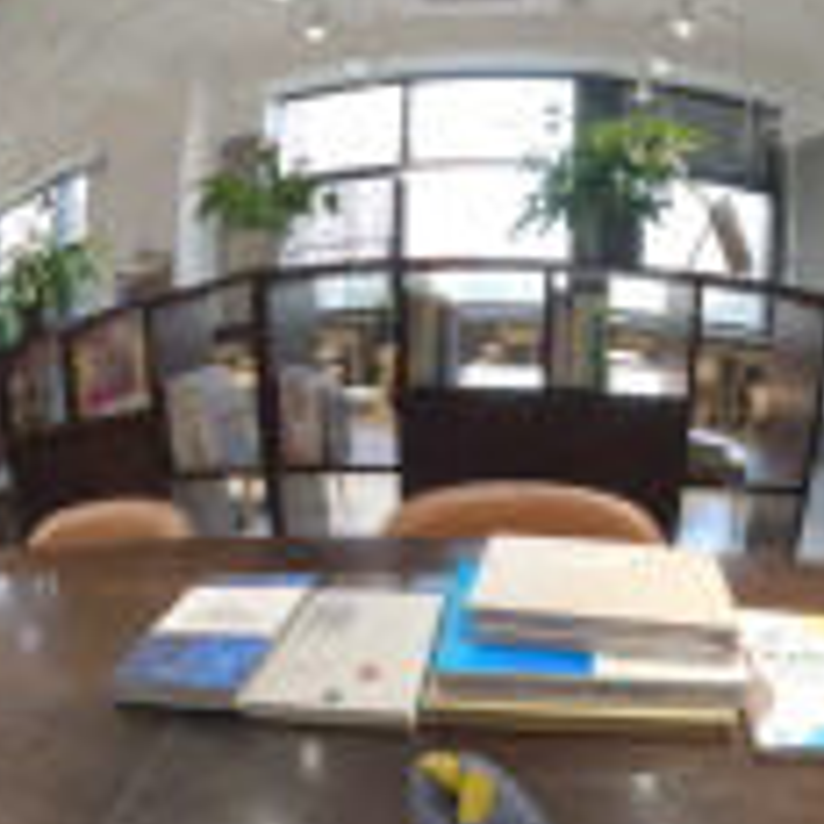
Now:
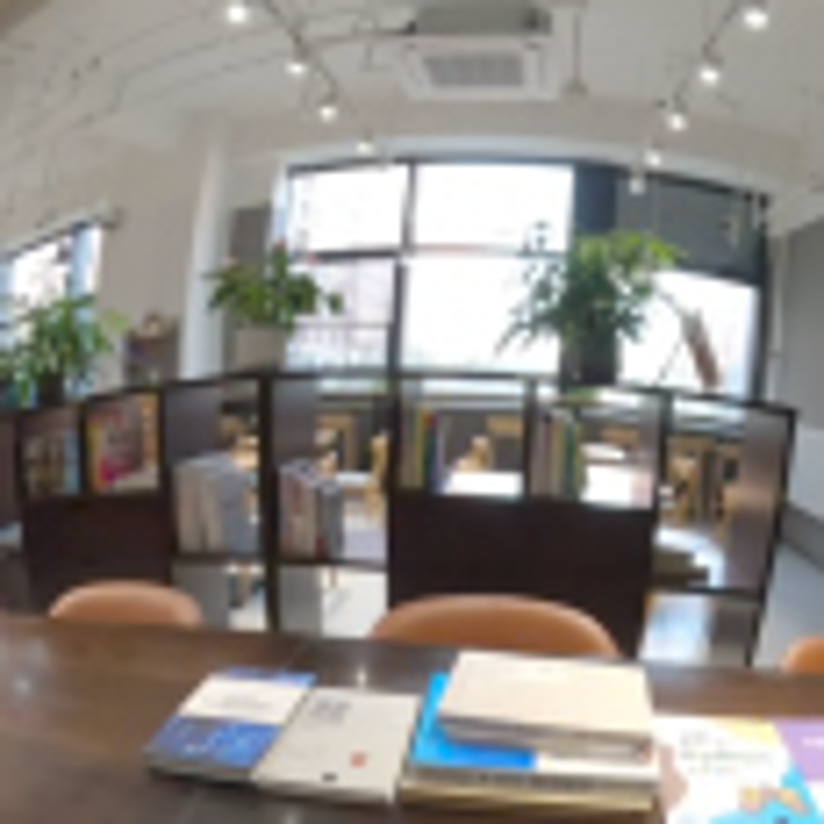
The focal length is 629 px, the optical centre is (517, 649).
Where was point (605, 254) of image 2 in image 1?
[623, 137]
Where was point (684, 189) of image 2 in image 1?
[691, 100]
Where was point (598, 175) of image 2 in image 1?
[601, 86]
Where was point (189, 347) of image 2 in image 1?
[184, 278]
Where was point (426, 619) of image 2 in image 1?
[446, 510]
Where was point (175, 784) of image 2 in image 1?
[145, 717]
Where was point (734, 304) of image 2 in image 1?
[748, 212]
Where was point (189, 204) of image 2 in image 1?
[177, 140]
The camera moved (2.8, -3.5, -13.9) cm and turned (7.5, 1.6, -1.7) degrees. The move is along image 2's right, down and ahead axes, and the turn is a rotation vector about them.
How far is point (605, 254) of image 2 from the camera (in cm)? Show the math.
Same point in image 1: (623, 137)
Lens distortion: too large to triangulate
Depth by eye ≈ 143.4 cm
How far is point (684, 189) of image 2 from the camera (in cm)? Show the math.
Same point in image 1: (691, 100)
Lens distortion: too large to triangulate
Depth by eye ≈ 462.3 cm
